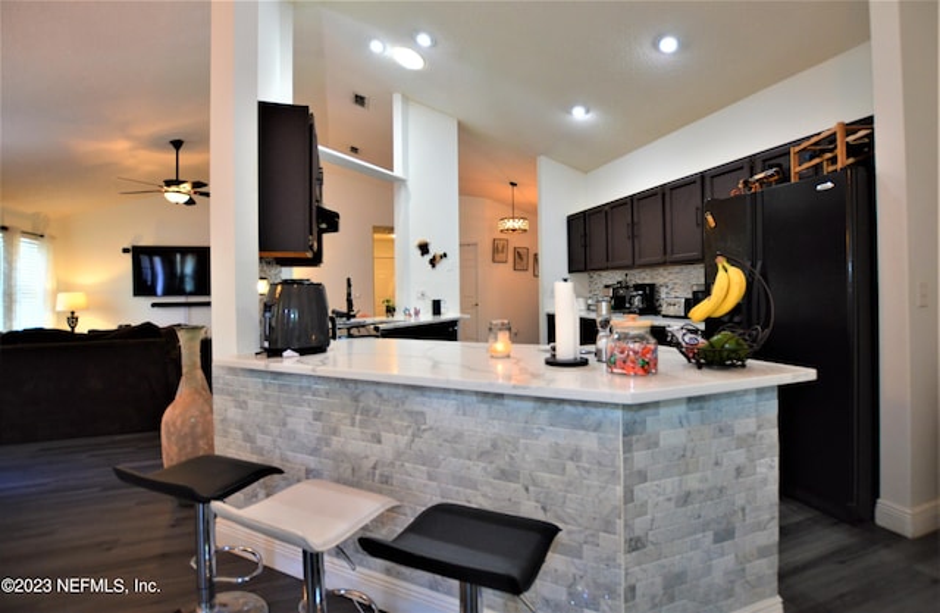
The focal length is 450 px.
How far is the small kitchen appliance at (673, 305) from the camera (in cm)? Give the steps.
Opposite edges: (660, 307), (689, 307)
True size: about 30.4 cm
Size in pixels = 689 - 660 = 29 px
Distance = focal length * true size / size in pixels = 450 * 30.4 / 29 = 471.7 cm
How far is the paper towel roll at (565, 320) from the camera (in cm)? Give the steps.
Opposite edges: (565, 279), (567, 361)
True size: about 27.4 cm
Size in pixels = sqrt((567 - 565)^2 + (361 - 279)^2) = 82 px
Distance = focal length * true size / size in pixels = 450 * 27.4 / 82 = 150.4 cm
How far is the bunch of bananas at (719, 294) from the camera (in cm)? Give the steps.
Opposite edges: (725, 257), (692, 322)
True size: about 25.8 cm
Size in pixels = sqrt((725 - 692)^2 + (322 - 257)^2) = 73 px
Distance = focal length * true size / size in pixels = 450 * 25.8 / 73 = 159.0 cm
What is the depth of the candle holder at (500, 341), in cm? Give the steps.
Opposite edges: (500, 319), (500, 358)
True size: about 15.2 cm
Size in pixels = 358 - 319 = 39 px
Distance = focal length * true size / size in pixels = 450 * 15.2 / 39 = 175.4 cm
